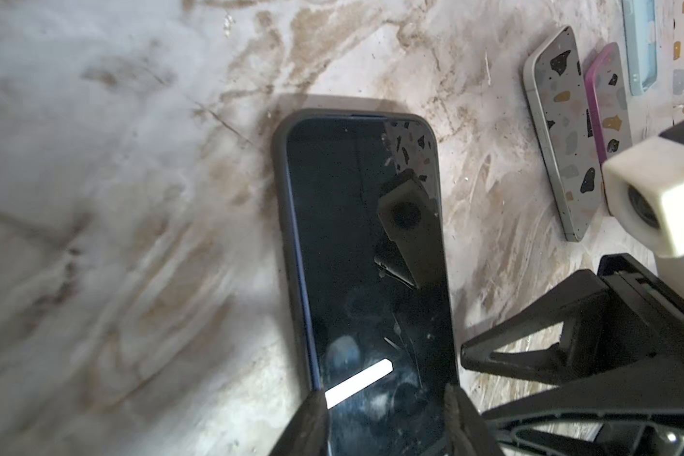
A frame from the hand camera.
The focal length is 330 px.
Input: Viewed in portrait after a clockwise quarter-turn, does the purple case located at (x=605, y=82) lie toward the bottom or top?
Output: bottom
Input: If this photo were mirrored left to right, would the part of the purple case located at (x=605, y=82) end up on the right half?
Output: no
